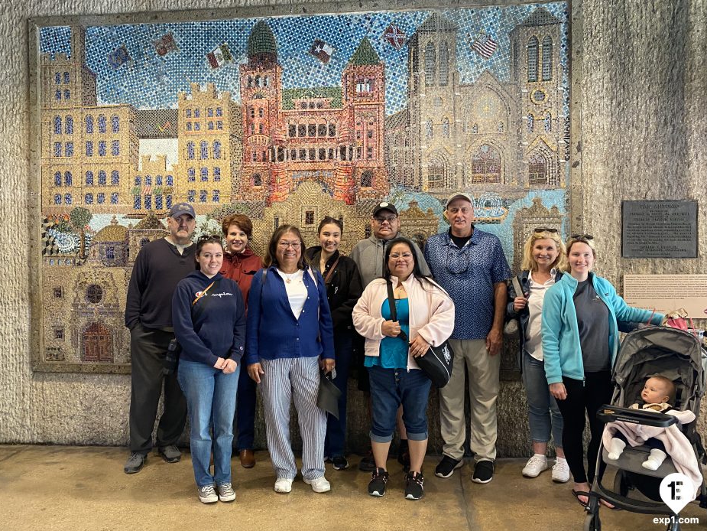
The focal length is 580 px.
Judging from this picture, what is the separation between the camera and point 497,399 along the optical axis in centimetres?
443

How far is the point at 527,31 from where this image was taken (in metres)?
4.40

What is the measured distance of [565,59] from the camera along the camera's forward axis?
14.4 feet

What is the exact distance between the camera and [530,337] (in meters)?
3.95

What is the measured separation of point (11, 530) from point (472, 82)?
4.24 meters

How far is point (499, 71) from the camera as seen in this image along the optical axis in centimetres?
443

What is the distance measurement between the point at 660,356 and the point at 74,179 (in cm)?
441

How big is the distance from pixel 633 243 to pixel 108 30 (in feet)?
14.5

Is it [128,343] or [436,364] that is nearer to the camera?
[436,364]

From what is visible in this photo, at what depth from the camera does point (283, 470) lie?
3781mm

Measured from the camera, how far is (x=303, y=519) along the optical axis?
342cm

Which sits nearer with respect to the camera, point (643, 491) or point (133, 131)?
point (643, 491)

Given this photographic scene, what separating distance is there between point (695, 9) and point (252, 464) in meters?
4.65

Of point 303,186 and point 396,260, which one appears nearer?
point 396,260

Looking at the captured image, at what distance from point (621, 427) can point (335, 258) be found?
6.71ft

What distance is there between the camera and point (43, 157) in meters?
4.70

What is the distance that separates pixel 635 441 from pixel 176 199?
11.8ft

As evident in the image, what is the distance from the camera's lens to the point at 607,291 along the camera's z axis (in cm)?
368

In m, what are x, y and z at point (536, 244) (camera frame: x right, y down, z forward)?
(1.22, -0.14, 3.90)

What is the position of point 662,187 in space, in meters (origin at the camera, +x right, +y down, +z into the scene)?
(2.27, -0.58, 4.33)

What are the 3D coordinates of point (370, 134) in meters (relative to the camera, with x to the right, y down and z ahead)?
(0.13, -1.02, 4.50)
